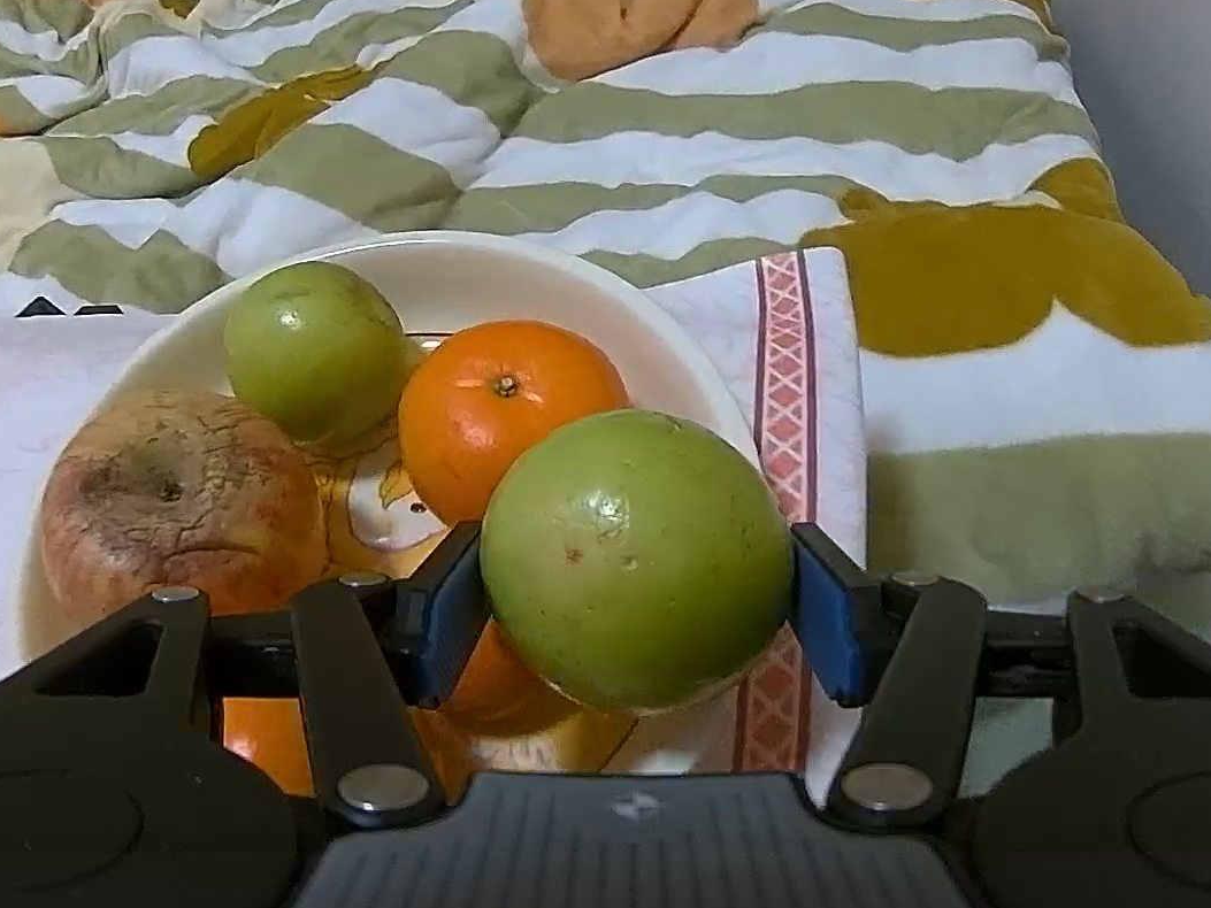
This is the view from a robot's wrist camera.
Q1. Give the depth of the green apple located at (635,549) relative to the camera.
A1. 0.110 meters or so.

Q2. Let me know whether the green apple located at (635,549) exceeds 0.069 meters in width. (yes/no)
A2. no

